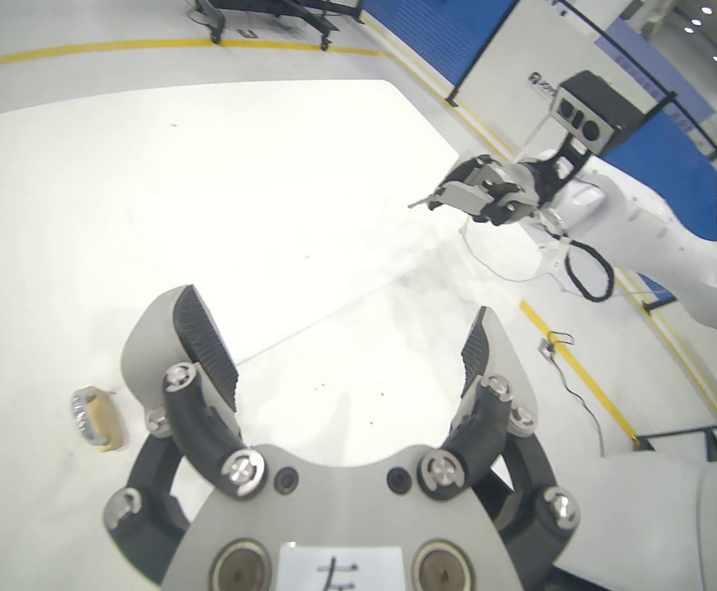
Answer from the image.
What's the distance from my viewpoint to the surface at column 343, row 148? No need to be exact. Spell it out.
four hundred fifty-eight millimetres
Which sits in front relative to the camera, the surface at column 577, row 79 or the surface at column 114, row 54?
the surface at column 577, row 79
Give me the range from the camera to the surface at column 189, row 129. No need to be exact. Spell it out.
three hundred thirty-eight millimetres
